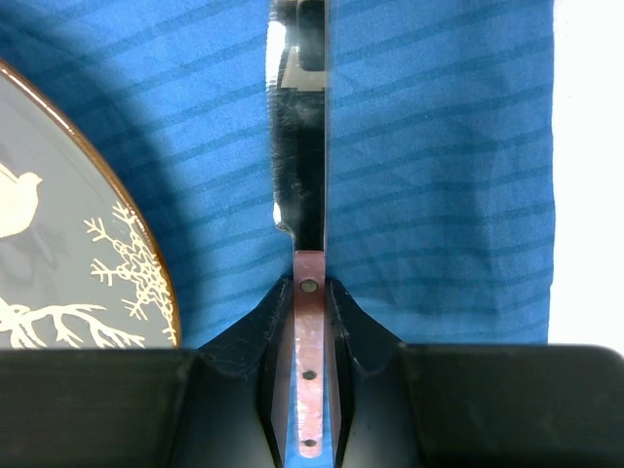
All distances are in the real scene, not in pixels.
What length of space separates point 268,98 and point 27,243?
96mm

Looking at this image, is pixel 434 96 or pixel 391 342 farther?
pixel 434 96

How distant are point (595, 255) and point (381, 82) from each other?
10.3cm

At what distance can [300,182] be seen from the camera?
0.12 meters

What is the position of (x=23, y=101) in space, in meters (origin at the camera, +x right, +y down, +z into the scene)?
(-0.072, -0.033, 0.096)

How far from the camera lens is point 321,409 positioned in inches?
6.36

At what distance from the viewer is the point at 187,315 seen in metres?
0.15

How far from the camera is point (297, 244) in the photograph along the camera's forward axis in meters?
0.13

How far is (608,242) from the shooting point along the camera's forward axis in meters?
0.14

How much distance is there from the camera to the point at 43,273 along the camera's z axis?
0.14 meters

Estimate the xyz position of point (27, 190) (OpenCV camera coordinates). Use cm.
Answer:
(-8.7, -1.3, 11.7)

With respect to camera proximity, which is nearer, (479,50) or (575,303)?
(479,50)

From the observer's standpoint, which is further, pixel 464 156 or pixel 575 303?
pixel 575 303

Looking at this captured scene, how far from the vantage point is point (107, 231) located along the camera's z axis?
0.12 metres

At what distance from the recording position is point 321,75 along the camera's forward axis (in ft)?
0.35

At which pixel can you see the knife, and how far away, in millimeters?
(302, 146), 116 millimeters

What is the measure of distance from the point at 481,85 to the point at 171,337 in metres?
0.13

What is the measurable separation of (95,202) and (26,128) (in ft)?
0.08
